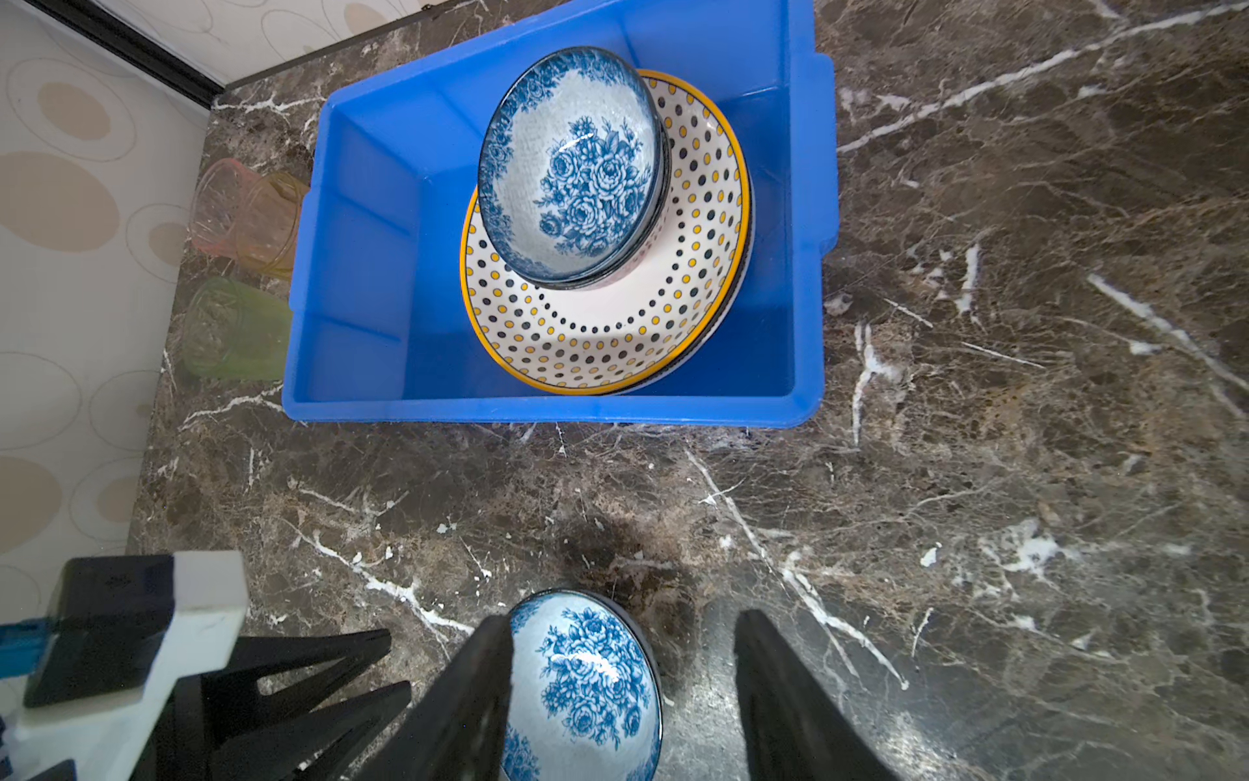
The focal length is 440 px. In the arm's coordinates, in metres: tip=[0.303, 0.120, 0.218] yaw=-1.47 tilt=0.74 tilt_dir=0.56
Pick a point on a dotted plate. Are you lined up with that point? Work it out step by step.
Dotted plate: at (609, 339)
Going straight down, the gripper lands at: (742, 526)
Gap right in the picture ≈ -0.076 m
Gap up in the picture ≈ 0.115 m
Picture right, in the arm's axes = (cos(yaw), sin(yaw)) = (cos(-1.47), sin(-1.47)) = (0.101, -0.995)
Picture up, in the arm's axes = (-sin(yaw), cos(yaw)) = (0.995, 0.101)
Move = gap right · picture right + gap up · picture up = -0.076 · (0.101, -0.995) + 0.115 · (0.995, 0.101) = (0.107, 0.087) m
Target = tip + move = (0.303, 0.120) + (0.107, 0.087) = (0.410, 0.207) m
Length of the move = √(0.107² + 0.087²) = 0.138 m
Lined up (within 0.02 m)? 0.138 ≥ 0.02, so no
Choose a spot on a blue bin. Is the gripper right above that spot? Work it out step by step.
Blue bin: at (540, 409)
Going straight down, the gripper lands at: (742, 526)
Gap right in the picture ≈ -0.089 m
Gap up in the picture ≈ 0.064 m
Picture right, in the arm's axes = (cos(yaw), sin(yaw)) = (cos(-1.47), sin(-1.47)) = (0.101, -0.995)
Picture up, in the arm's axes = (-sin(yaw), cos(yaw)) = (0.995, 0.101)
Move = gap right · picture right + gap up · picture up = -0.089 · (0.101, -0.995) + 0.064 · (0.995, 0.101) = (0.055, 0.095) m
Target = tip + move = (0.303, 0.120) + (0.055, 0.095) = (0.358, 0.215) m
Length of the move = √(0.055² + 0.095²) = 0.110 m
Lined up (within 0.02 m)? 0.110 ≥ 0.02, so no
